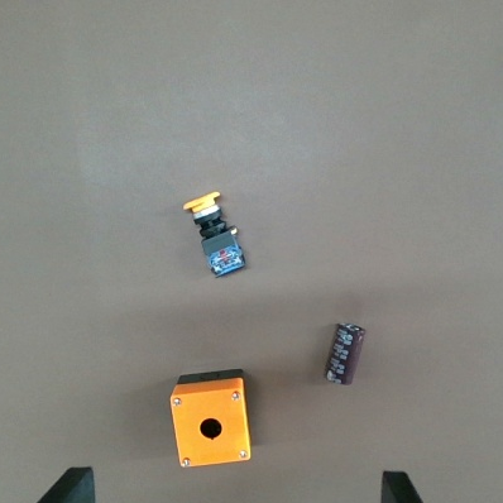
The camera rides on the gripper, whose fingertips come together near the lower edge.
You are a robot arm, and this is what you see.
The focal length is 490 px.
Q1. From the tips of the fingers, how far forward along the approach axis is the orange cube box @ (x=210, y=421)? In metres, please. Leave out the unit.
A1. 0.323

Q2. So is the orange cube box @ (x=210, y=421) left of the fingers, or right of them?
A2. left

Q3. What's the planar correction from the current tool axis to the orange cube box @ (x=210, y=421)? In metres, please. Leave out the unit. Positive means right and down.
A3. -0.051, 0.096

